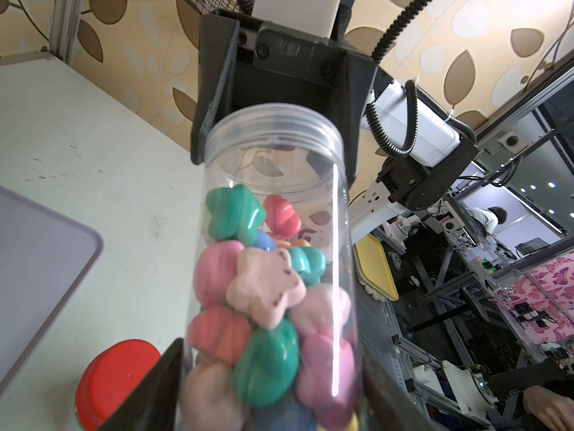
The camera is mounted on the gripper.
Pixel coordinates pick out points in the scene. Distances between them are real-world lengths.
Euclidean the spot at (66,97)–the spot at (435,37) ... 86.1 cm
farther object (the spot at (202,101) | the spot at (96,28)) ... the spot at (96,28)
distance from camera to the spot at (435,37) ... 59.4 cm
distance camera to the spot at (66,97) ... 50.2 cm
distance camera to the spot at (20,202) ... 33.1 cm
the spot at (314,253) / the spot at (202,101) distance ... 8.2 cm
